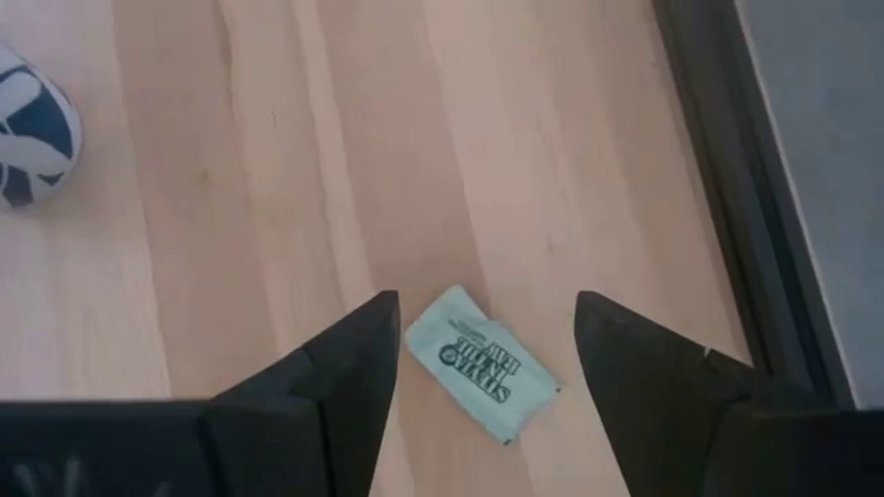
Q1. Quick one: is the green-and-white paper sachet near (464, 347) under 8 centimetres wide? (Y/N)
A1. Y

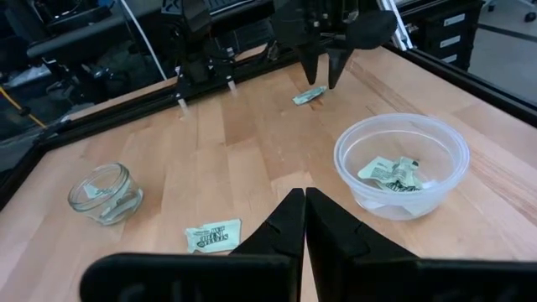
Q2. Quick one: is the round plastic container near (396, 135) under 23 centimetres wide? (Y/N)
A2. Y

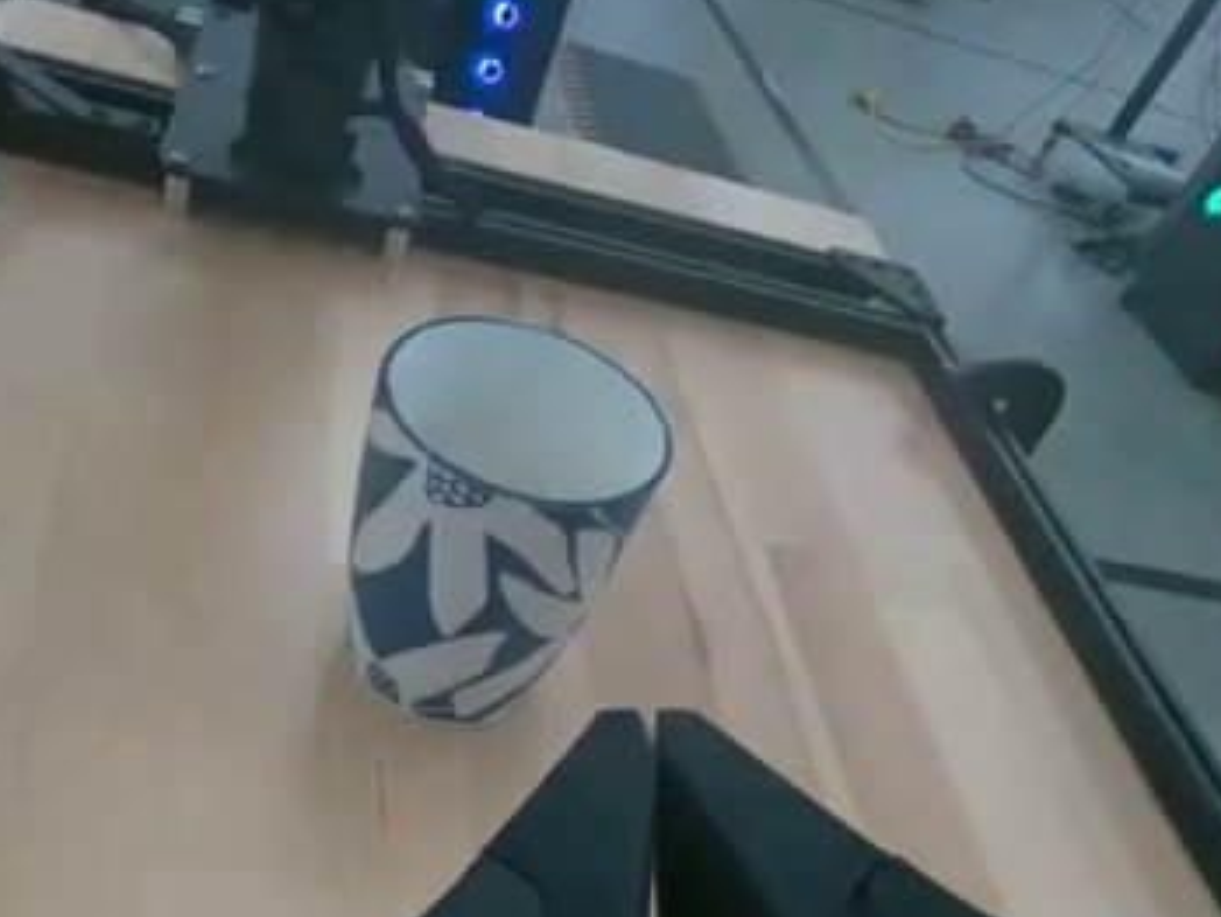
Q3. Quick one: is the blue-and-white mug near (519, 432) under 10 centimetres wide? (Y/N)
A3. Y

